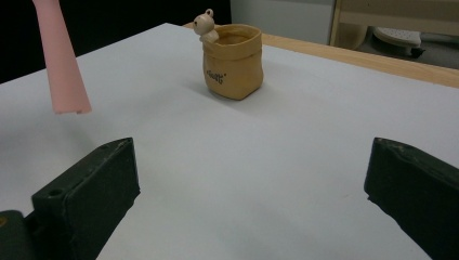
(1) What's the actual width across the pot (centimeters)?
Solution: about 7.5 cm
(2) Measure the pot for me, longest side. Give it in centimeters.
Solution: about 10.5 cm
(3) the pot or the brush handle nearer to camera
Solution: the brush handle
